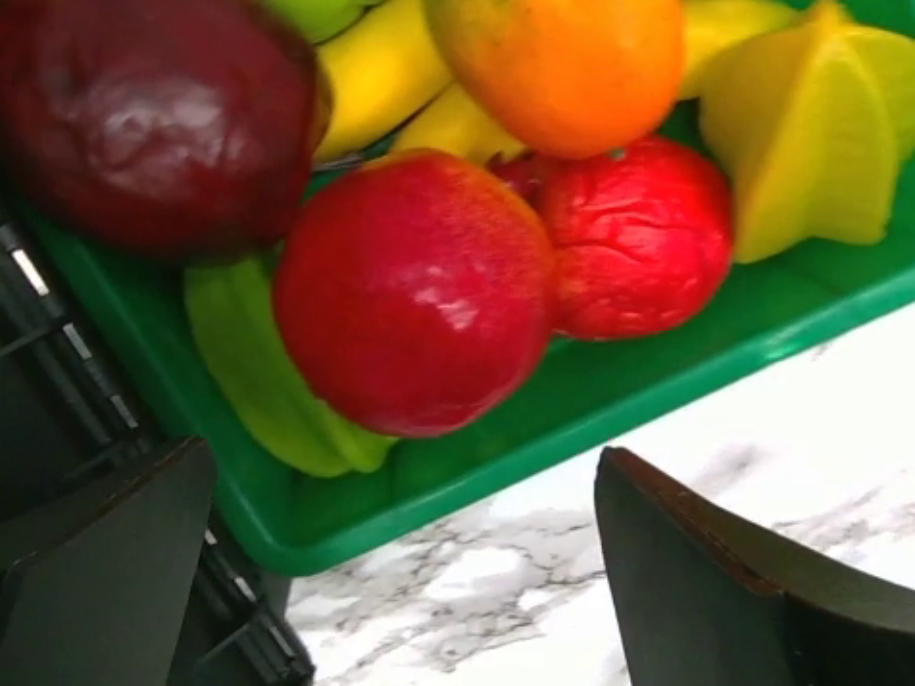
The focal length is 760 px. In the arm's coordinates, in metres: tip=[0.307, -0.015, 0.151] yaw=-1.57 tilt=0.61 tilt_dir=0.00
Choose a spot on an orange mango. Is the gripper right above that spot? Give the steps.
Orange mango: pixel (568, 16)
Spot straight below the gripper: (402, 408)
Offset right in the image ≈ 0.037 m
Offset up in the image ≈ 0.090 m
Image right, in the arm's axes = (cos(yaw), sin(yaw)) = (cos(-1.57), sin(-1.57)) = (0.001, -1.000)
Image up, in the arm's axes = (-sin(yaw), cos(yaw)) = (1.000, 0.001)
Move = offset right × image right + offset up × image up = 0.037 × (0.001, -1.000) + 0.090 × (1.000, 0.001) = (0.090, -0.037) m
Goal = tip + move = (0.307, -0.015) + (0.090, -0.037) = (0.397, -0.052) m
Length of the move = √(0.090² + (-0.037)²) = 0.097 m
Lined up (within 0.02 m)? 0.097 ≥ 0.02, so no
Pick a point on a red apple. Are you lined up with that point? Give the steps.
Red apple: pixel (414, 294)
Spot straight below the gripper: (402, 408)
Offset right in the image ≈ 0.003 m
Offset up in the image ≈ 0.030 m
Image right, in the arm's axes = (cos(yaw), sin(yaw)) = (cos(-1.57), sin(-1.57)) = (0.001, -1.000)
Image up, in the arm's axes = (-sin(yaw), cos(yaw)) = (1.000, 0.001)
Move = offset right × image right + offset up × image up = 0.003 × (0.001, -1.000) + 0.030 × (1.000, 0.001) = (0.030, -0.003) m
Goal = tip + move = (0.307, -0.015) + (0.030, -0.003) = (0.337, -0.018) m
Length of the move = √(0.030² + (-0.003)²) = 0.030 m
Lined up (within 0.02 m)? 0.030 ≥ 0.02, so no
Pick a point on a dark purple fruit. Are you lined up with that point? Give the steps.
Dark purple fruit: pixel (145, 93)
Spot straight below the gripper: (402, 408)
Offset right in the image ≈ -0.052 m
Offset up in the image ≈ 0.073 m
Image right, in the arm's axes = (cos(yaw), sin(yaw)) = (cos(-1.57), sin(-1.57)) = (0.001, -1.000)
Image up, in the arm's axes = (-sin(yaw), cos(yaw)) = (1.000, 0.001)
Move = offset right × image right + offset up × image up = -0.052 × (0.001, -1.000) + 0.073 × (1.000, 0.001) = (0.073, 0.052) m
Goal = tip + move = (0.307, -0.015) + (0.073, 0.052) = (0.380, 0.037) m
Length of the move = √(0.073² + 0.052²) = 0.090 m
Lined up (within 0.02 m)? 0.090 ≥ 0.02, so no
